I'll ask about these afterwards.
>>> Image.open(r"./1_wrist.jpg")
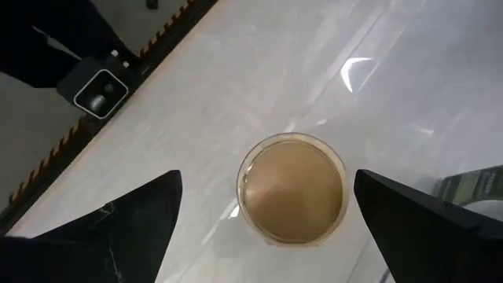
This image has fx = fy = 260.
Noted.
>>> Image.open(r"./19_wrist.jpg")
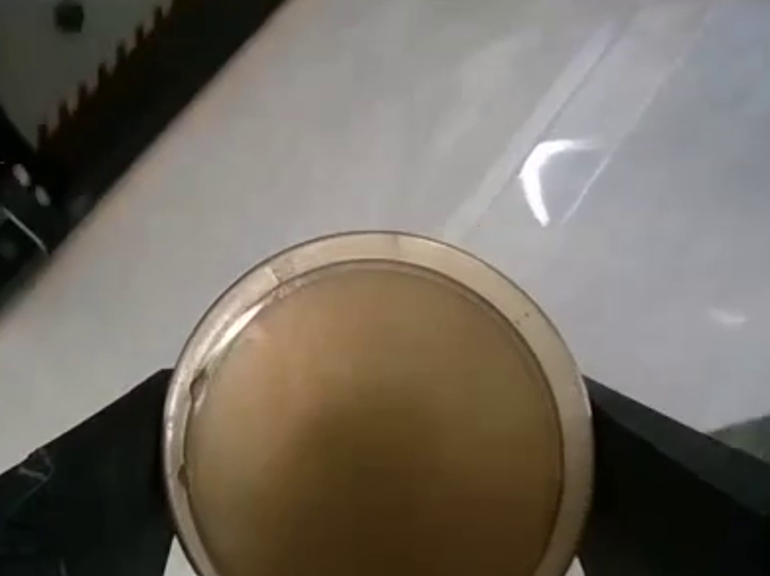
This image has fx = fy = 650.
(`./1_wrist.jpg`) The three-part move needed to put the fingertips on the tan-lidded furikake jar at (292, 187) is 12 mm right, 14 mm down and 22 mm forward.
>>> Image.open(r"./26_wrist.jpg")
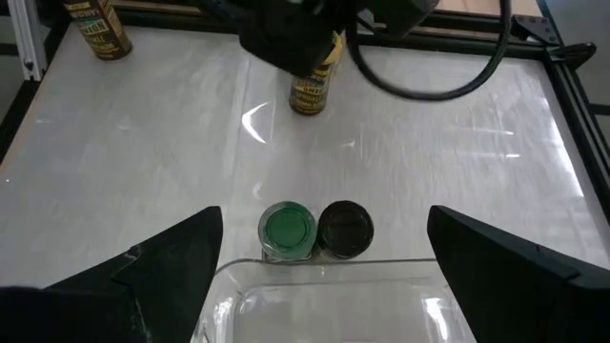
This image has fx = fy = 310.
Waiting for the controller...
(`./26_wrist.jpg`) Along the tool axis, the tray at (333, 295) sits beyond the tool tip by 158 mm.
